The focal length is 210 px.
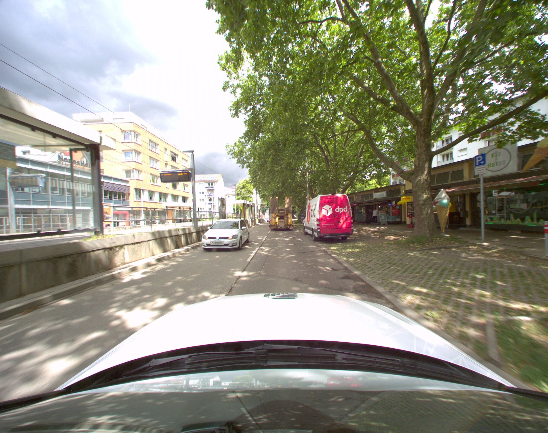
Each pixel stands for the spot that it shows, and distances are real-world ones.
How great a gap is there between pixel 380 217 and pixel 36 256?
22.7 meters

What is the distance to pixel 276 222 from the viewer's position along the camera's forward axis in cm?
2093

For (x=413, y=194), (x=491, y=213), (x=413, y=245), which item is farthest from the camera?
(x=491, y=213)

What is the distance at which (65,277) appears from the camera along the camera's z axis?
14.6 feet

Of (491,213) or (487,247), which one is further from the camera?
(491,213)

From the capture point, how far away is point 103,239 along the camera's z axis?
212 inches

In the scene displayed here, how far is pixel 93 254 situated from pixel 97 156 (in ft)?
8.38

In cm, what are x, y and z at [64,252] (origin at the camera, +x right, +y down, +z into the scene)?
(-458, 79, 441)

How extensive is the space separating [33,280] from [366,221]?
1004 inches

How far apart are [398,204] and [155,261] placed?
20.7 meters

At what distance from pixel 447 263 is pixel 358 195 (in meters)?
23.8

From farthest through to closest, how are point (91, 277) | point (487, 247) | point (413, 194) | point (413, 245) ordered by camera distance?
point (413, 194), point (413, 245), point (487, 247), point (91, 277)

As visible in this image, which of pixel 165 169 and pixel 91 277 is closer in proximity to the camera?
pixel 91 277

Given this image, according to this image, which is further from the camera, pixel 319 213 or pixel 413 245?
pixel 319 213

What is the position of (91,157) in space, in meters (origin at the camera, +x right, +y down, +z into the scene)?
(-4.84, -1.47, 5.31)

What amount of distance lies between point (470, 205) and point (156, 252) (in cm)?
1657

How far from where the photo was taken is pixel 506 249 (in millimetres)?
6467

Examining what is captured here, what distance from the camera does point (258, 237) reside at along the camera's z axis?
1525 cm

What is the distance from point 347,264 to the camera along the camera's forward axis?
20.6ft

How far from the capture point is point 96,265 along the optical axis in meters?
5.17

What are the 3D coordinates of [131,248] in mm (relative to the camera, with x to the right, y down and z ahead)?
(-4545, 1016, 6365)

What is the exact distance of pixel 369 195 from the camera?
83.5 ft

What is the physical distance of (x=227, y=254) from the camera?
8299 mm
